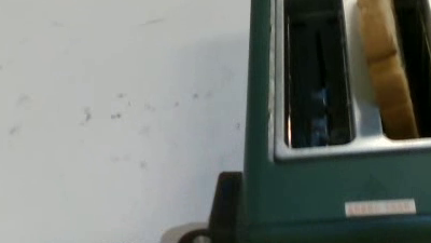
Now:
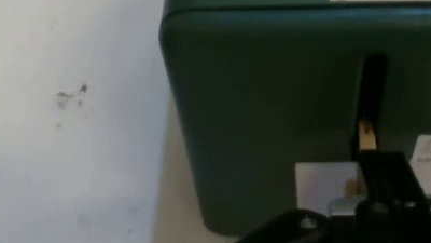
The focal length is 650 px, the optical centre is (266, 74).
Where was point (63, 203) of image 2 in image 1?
out of view
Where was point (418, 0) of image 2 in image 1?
[402, 212]
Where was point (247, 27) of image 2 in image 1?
[294, 235]
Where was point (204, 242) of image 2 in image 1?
out of view
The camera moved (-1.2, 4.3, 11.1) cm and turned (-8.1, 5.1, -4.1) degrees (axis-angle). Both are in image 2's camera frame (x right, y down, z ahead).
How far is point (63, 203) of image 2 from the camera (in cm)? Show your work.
Match in image 1: out of view, so can't triangulate
Depth: about 32.0 cm
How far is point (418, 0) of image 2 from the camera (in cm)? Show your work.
Match in image 1: (402, 212)
Lens distortion: small
Corrected for the turn = (402, 212) rotated by (8.1, -5.1, 4.1) degrees = (334, 124)
Disparity in y = 124 - 0 = 124 px
Pixels from centre = 124 - 74 = 50 px
Depth = (focal length * move down - pixels from centre * move ahead) / disparity = (650 * 4.3 - 50 * 11.1) / 124 = (2795 - 555) / 124 = 2240 / 124 = 18.1 cm
